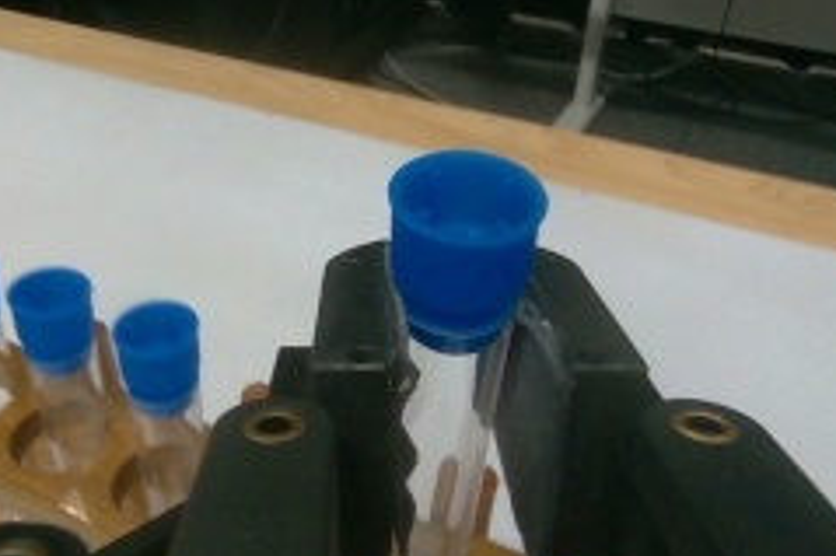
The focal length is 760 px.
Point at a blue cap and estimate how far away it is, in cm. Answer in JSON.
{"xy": [466, 194], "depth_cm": 7.4}
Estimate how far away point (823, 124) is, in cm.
174.2
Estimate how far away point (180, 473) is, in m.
0.161
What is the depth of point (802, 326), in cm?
32.4
